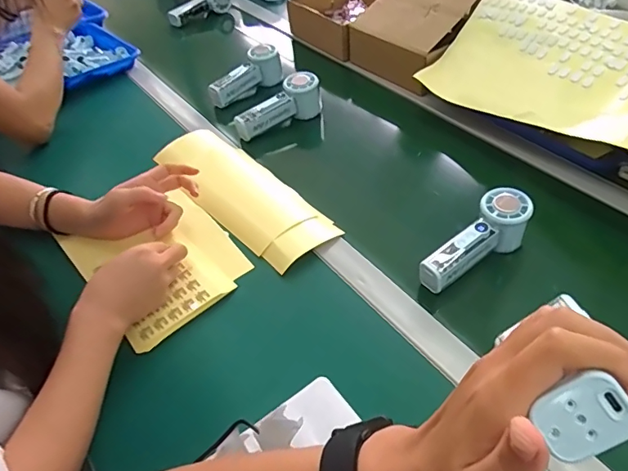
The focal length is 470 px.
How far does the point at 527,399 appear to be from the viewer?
0.198 m

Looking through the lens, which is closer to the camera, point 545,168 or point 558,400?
point 558,400

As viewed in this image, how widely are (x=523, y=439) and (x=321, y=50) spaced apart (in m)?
0.913

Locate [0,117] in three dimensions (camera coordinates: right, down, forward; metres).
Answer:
(-0.479, -0.182, 0.758)

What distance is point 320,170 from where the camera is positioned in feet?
2.916

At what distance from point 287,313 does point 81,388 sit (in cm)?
20.9

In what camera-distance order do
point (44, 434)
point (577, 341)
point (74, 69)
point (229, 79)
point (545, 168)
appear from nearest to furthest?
point (577, 341)
point (44, 434)
point (545, 168)
point (229, 79)
point (74, 69)

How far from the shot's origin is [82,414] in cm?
42.6

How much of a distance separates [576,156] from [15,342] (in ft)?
2.360

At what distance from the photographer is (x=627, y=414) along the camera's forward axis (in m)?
0.184

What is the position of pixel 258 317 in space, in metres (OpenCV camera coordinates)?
(-0.061, 0.092, 0.533)

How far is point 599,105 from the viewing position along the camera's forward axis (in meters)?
0.576

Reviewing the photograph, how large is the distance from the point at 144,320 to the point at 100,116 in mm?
606

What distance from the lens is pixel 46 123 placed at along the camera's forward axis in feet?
2.622

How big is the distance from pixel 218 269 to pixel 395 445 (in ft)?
1.130

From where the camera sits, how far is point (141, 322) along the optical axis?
516 mm

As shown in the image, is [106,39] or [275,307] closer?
[275,307]

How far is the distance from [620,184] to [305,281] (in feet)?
1.507

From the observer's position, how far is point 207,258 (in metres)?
0.575

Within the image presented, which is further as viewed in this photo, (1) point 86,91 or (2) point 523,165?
(1) point 86,91

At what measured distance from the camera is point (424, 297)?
53.7 cm

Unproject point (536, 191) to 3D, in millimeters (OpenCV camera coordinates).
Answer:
(366, -72, 746)

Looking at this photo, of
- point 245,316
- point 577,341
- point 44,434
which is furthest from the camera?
point 245,316
